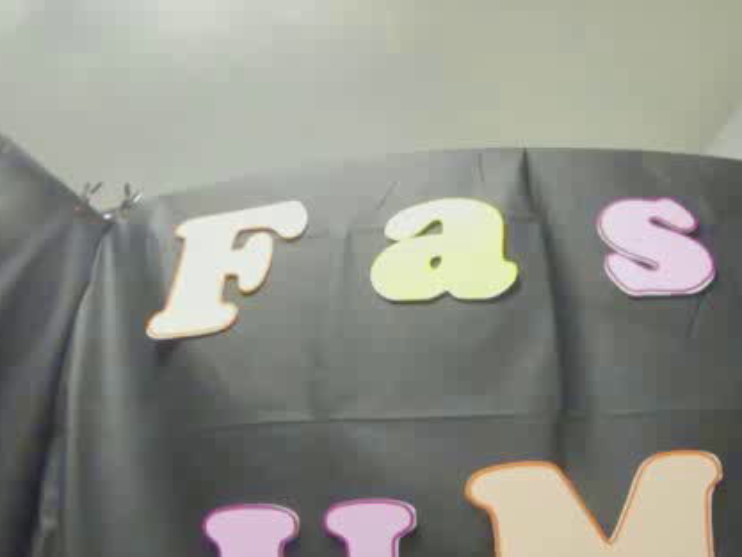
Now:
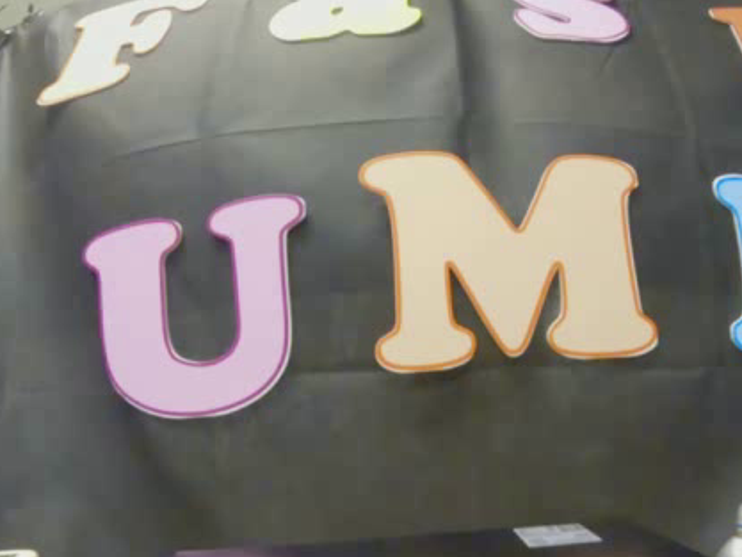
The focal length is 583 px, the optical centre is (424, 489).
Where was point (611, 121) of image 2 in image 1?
[698, 401]
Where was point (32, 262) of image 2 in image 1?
[152, 514]
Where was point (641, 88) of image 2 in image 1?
[726, 347]
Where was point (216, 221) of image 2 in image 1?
[331, 519]
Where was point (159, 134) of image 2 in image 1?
[271, 406]
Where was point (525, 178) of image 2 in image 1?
[617, 481]
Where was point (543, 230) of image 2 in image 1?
[632, 539]
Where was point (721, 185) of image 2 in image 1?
out of view
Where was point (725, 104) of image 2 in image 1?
out of view
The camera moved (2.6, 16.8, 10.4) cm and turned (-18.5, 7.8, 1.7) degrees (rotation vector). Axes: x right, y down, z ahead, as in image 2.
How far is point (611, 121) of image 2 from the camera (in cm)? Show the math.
Same point in image 1: (698, 401)
Lens distortion: too large to triangulate
Depth by eye ≈ 58.2 cm
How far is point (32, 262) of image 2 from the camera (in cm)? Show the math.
Same point in image 1: (152, 514)
Lens distortion: too large to triangulate
Depth by eye ≈ 58.7 cm
